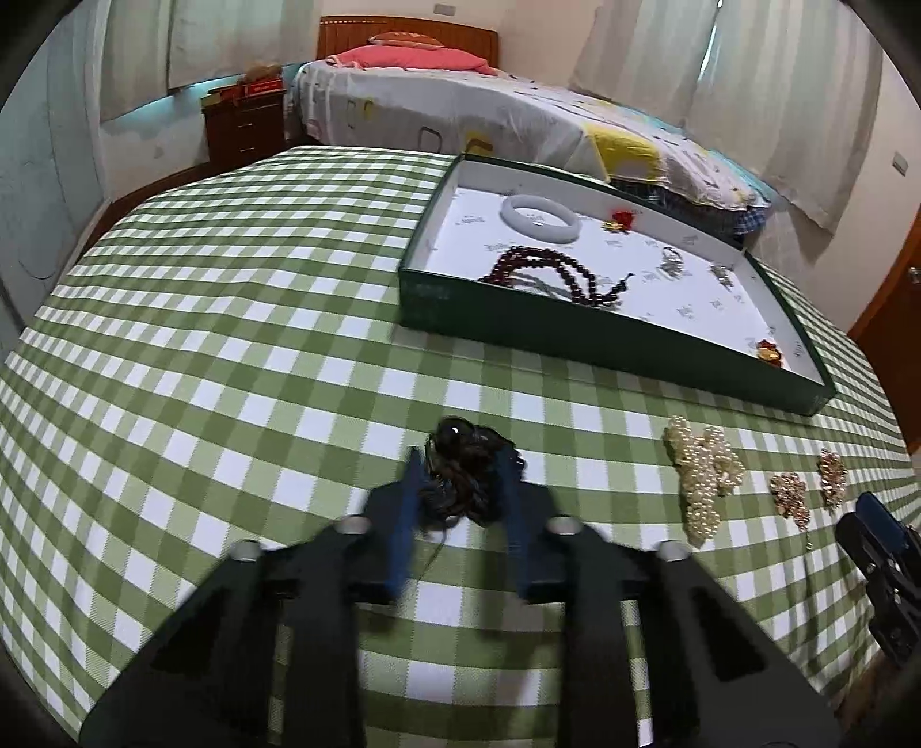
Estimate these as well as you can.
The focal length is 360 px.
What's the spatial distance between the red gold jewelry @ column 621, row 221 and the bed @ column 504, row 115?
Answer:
0.378m
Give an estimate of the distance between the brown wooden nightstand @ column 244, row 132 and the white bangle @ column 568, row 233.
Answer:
1.953m
